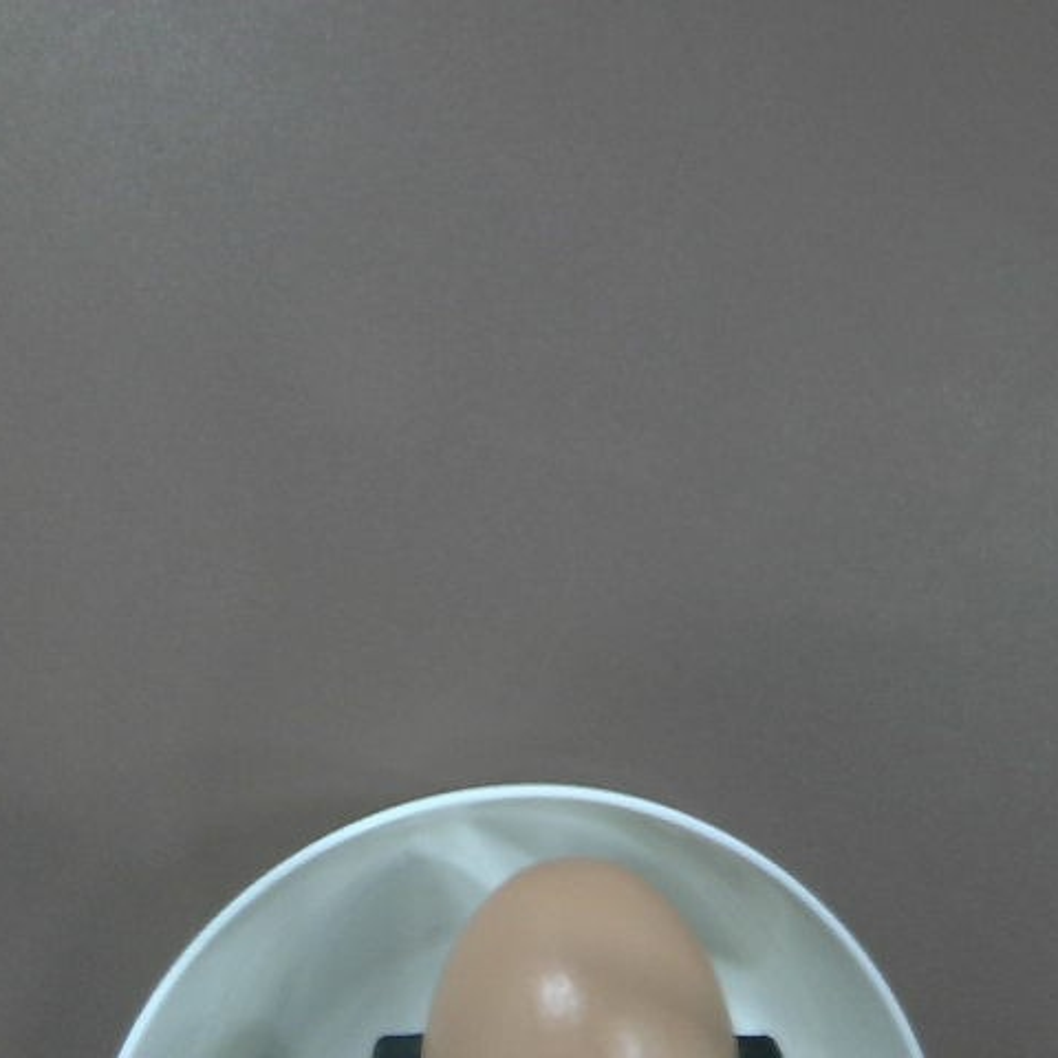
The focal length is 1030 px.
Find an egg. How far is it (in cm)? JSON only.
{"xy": [567, 970], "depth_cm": 12.9}
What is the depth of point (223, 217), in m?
0.192
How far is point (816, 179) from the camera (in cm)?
19.9
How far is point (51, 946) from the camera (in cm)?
18.0
